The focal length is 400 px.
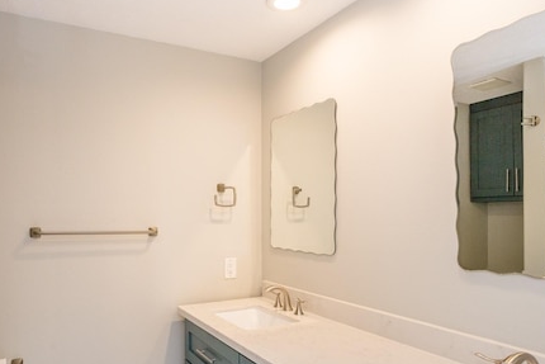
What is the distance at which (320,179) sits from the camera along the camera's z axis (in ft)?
6.96

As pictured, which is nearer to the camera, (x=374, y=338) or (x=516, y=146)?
(x=516, y=146)

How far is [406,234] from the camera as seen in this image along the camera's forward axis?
5.43 ft

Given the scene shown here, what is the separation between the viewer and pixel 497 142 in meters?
1.38

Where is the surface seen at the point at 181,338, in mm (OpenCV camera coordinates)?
(-533, 913, 2229)

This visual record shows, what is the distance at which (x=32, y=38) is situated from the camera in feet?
6.36

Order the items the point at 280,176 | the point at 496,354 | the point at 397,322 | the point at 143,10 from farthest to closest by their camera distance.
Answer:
the point at 280,176
the point at 143,10
the point at 397,322
the point at 496,354

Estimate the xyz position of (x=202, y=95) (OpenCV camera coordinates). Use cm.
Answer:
(-44, -52, 242)

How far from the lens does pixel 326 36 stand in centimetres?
211

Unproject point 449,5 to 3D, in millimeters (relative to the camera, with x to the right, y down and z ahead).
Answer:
(635, -637, 1537)

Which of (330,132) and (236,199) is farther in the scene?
(236,199)

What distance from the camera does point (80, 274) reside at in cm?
197

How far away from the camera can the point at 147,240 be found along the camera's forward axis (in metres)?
2.17

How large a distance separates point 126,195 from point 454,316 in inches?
65.2

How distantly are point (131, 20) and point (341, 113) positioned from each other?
1.18 metres

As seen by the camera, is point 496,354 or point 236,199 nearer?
point 496,354

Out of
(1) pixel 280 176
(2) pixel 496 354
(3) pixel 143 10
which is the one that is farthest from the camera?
(1) pixel 280 176

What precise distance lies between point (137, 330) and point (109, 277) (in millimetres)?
341

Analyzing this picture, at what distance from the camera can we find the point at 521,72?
133 centimetres

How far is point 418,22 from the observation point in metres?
1.65

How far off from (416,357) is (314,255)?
2.45 feet

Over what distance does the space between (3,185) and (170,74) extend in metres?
1.08

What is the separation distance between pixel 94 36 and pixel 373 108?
1511 millimetres
